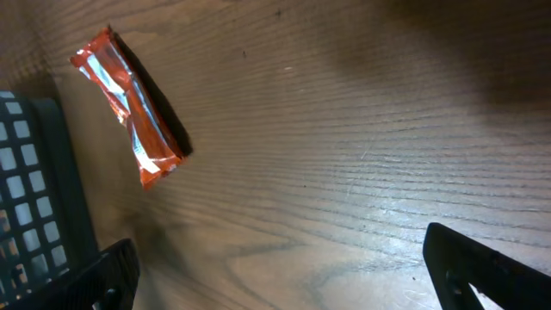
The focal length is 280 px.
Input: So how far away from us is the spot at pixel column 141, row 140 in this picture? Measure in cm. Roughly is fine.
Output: ~24cm
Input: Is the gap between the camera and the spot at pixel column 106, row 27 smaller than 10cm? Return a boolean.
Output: False
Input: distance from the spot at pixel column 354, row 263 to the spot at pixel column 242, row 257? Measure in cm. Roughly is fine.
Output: ~10cm
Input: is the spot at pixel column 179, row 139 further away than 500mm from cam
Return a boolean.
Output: False
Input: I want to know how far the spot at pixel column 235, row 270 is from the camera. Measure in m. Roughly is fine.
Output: ~0.26m
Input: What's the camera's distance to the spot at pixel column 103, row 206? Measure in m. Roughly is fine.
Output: ~0.38m
